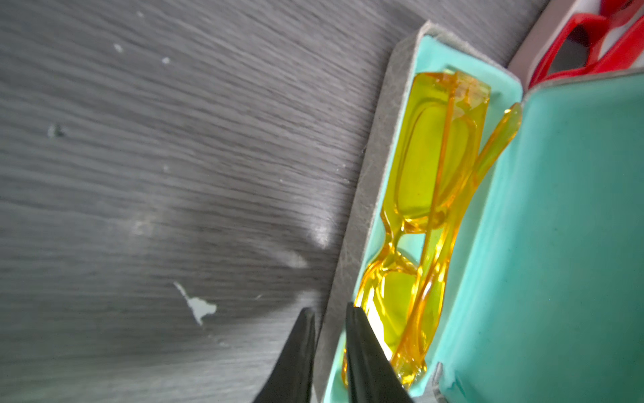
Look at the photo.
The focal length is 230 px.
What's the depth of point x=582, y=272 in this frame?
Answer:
9.2 cm
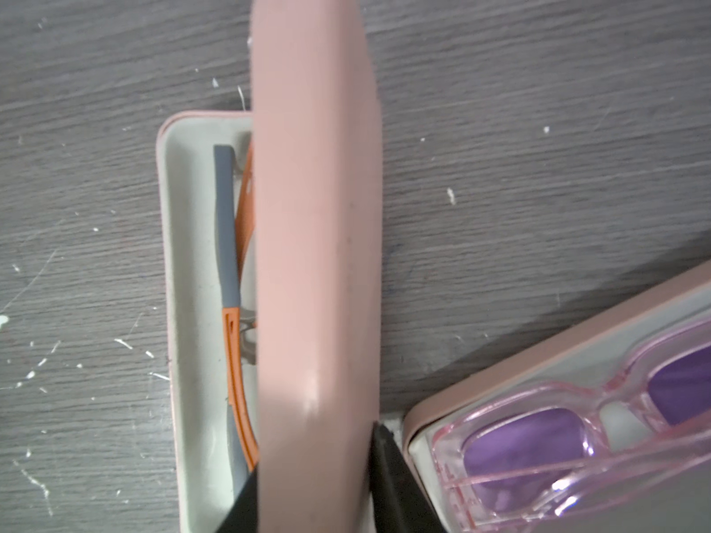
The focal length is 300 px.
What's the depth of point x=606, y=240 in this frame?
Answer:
12.0 cm
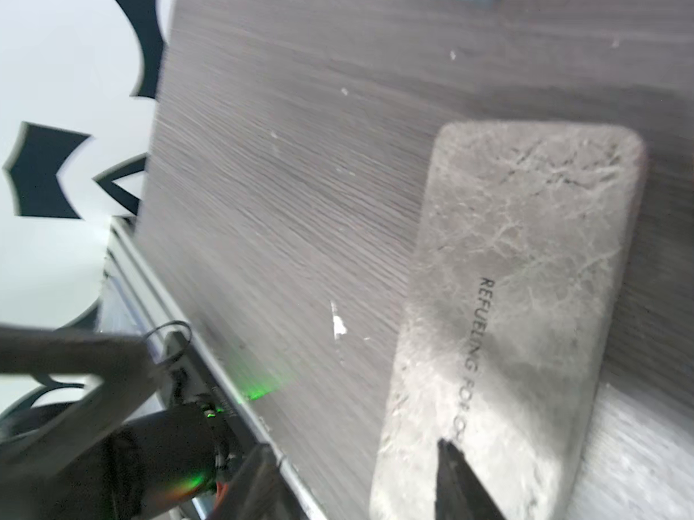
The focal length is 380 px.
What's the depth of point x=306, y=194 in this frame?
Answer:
24.2 cm
